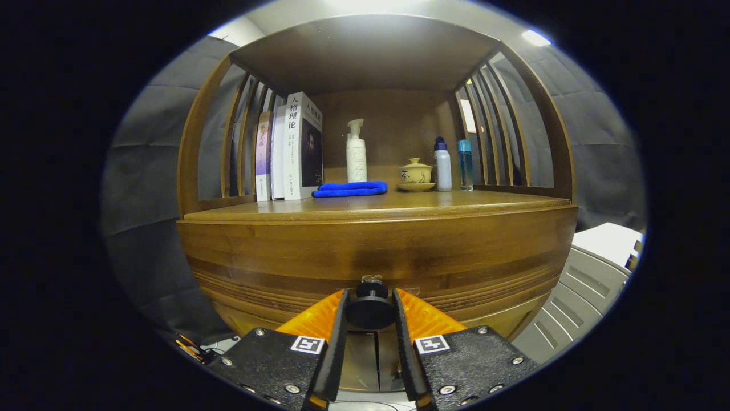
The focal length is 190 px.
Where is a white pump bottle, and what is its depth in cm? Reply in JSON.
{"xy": [356, 143], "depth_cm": 37.8}
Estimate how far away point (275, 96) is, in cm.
36.1
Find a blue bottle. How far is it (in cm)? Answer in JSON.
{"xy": [465, 144], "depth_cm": 38.0}
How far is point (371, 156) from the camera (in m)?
0.490
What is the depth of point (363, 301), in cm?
11.6
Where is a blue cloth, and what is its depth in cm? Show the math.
Position in the image: (368, 187)
Edges: (315, 191), (387, 187)
Span in pixels = √((387 − 315)² + (191 − 187)²) = 72 px
Real span ≈ 14.2 cm
Depth = focal length × real span / span in pixels = 190 × 14.2 / 72 = 37.5 cm
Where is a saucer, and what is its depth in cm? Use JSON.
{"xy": [406, 186], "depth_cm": 38.7}
